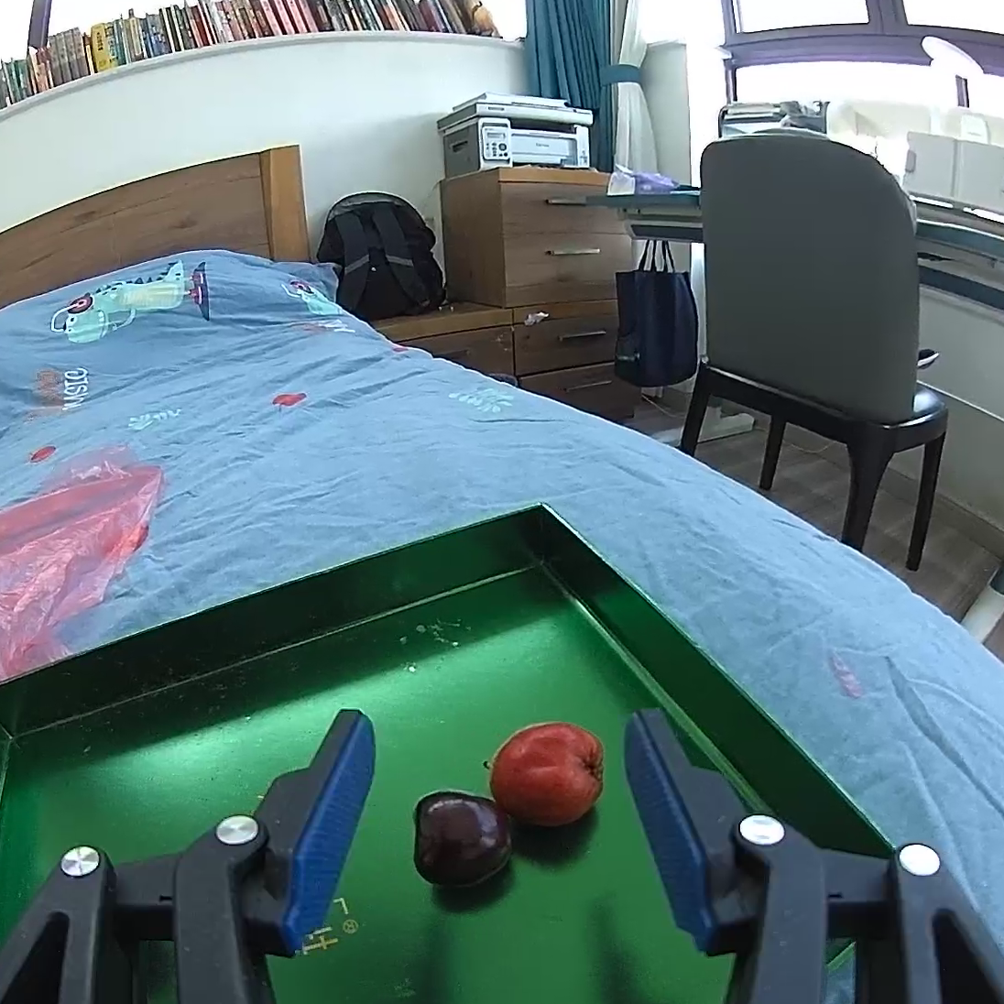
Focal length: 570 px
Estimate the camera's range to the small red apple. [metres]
about 0.151 m
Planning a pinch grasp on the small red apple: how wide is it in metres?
about 0.032 m
